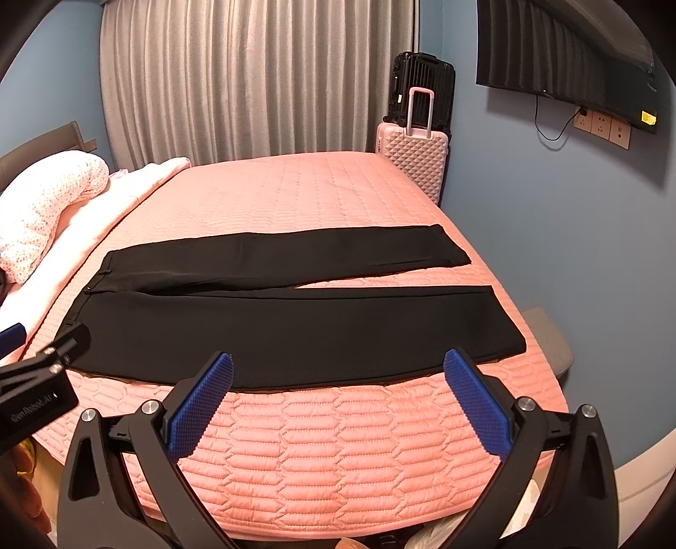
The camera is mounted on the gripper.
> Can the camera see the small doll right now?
no
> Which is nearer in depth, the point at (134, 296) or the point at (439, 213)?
It's the point at (134, 296).
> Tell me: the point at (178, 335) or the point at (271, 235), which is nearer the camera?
The point at (178, 335).
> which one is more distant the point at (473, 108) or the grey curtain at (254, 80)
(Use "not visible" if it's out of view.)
That's the grey curtain at (254, 80).
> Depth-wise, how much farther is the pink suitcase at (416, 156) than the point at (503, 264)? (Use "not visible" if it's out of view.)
I'd say 34.1 cm.
